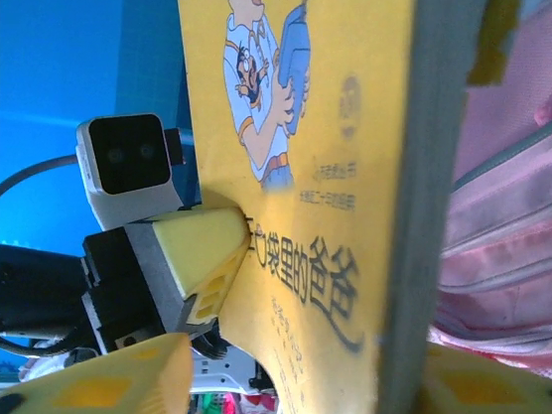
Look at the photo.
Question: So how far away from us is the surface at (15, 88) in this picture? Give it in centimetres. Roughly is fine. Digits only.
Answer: 65

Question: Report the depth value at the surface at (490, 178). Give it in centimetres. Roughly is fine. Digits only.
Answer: 28

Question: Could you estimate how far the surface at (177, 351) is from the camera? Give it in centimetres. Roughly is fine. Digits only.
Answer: 8

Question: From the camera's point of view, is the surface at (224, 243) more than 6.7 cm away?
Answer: yes

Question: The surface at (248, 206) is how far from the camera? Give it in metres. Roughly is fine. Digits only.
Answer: 0.14

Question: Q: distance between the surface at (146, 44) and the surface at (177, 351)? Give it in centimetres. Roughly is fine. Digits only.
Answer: 73

